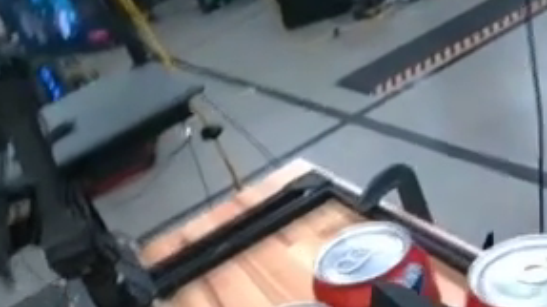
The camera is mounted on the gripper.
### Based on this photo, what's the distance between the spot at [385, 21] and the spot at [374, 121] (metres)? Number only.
1.60

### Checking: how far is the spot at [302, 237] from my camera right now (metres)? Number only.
0.91

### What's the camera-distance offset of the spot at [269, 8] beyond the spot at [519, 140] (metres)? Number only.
3.23

